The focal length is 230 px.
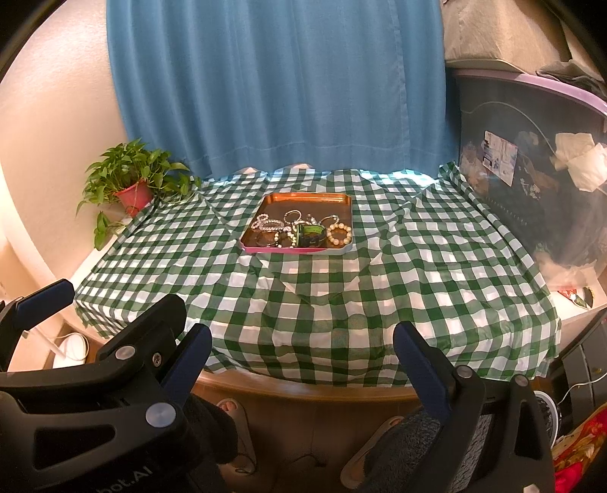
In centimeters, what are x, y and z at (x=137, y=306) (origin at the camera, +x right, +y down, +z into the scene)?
(-36.1, 10.7, 41.1)

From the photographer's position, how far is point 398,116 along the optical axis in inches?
23.14

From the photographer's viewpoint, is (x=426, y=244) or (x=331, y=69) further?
(x=331, y=69)

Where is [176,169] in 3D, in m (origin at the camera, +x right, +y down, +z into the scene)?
(-0.491, -0.343, 0.765)

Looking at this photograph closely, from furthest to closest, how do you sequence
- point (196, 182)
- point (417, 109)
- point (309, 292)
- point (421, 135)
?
point (196, 182) > point (421, 135) > point (417, 109) > point (309, 292)

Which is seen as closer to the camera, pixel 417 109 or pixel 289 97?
pixel 417 109

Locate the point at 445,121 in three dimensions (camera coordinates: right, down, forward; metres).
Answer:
(0.459, -0.436, 0.548)

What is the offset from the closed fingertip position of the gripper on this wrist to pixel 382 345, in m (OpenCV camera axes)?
(0.119, 0.094, 0.187)

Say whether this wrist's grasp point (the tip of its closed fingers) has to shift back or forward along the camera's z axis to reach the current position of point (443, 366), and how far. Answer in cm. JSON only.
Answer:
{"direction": "back", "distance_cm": 5.7}

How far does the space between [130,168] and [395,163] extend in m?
0.928

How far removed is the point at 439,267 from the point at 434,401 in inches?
16.55

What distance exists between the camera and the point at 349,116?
2.050 ft

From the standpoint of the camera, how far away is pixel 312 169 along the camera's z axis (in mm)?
838

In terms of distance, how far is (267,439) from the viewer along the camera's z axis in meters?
0.592

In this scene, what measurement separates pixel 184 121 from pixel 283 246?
2.102 ft

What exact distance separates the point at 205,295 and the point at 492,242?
67.7 centimetres

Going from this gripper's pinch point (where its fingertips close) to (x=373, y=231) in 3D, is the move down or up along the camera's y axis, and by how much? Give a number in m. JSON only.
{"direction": "up", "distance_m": 0.098}

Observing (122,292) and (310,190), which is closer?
(122,292)

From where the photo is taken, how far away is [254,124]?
0.706 metres

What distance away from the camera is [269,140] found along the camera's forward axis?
73.3 centimetres

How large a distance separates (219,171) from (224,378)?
0.771 m

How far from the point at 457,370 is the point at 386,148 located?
750 mm

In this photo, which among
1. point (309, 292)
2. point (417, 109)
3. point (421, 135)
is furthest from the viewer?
point (421, 135)

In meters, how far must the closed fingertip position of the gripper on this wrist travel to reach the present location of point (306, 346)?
0.226

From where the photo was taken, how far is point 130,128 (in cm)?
68.7

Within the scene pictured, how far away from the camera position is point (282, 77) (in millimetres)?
603

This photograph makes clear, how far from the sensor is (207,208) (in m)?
0.698
